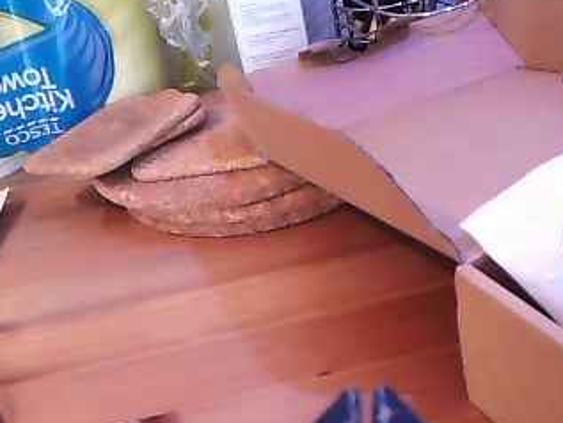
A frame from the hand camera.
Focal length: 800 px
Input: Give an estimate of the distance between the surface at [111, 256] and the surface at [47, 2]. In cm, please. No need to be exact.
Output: The actual distance between the surface at [111, 256] and the surface at [47, 2] is close to 19 cm.
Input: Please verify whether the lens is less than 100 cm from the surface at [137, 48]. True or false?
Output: true
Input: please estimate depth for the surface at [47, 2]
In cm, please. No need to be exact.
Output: The distance between the lens and the surface at [47, 2] is 55 cm.
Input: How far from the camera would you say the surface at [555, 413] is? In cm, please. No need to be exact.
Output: The depth of the surface at [555, 413] is 26 cm.
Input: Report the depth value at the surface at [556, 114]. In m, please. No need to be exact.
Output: Seen from the camera, the surface at [556, 114] lies at a depth of 0.46 m.
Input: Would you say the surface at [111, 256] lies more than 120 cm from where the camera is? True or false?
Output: false
